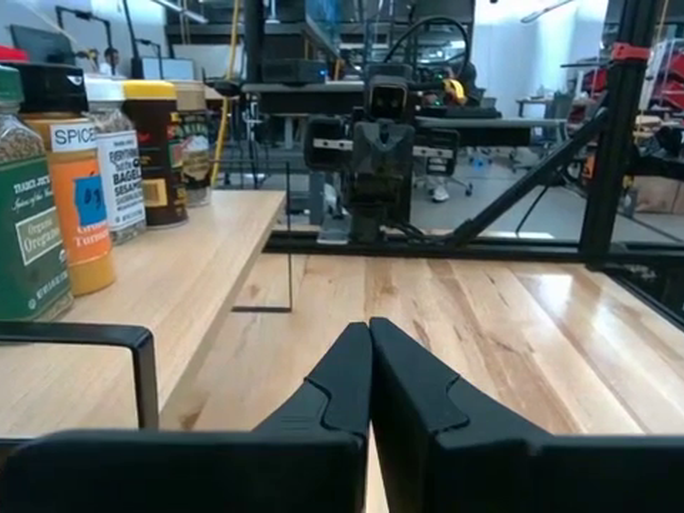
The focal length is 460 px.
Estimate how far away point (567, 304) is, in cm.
59.5
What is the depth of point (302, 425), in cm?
6.0
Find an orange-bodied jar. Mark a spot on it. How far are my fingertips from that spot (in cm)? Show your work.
Where the fingertips would meet: at (372, 342), depth ≈ 11.0 cm
Orange-bodied jar: at (56, 104), depth ≈ 20.8 cm
Forward = object depth - fingertip depth = 20.8 - 11.0 = 9.8 cm
Right of the fingertips ≈ -13.4 cm
Down from the fingertips ≈ -9.0 cm
Distance = √(forward² + right² + down²) = √(9.8² + (-13.4)² + (-9.0)²) = 18.9 cm
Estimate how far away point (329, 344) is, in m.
0.490
